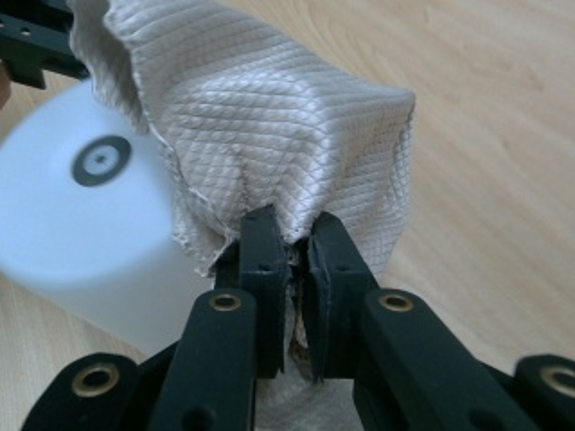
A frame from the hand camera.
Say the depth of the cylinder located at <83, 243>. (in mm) Somewhere near 100 mm.
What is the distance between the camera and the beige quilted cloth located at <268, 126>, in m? I'd estimate 0.097 m.
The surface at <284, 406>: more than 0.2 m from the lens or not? No.
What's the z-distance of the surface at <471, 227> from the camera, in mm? I'd estimate 217 mm.
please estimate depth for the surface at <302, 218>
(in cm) I'd say 9.8 cm.
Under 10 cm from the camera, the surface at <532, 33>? No.
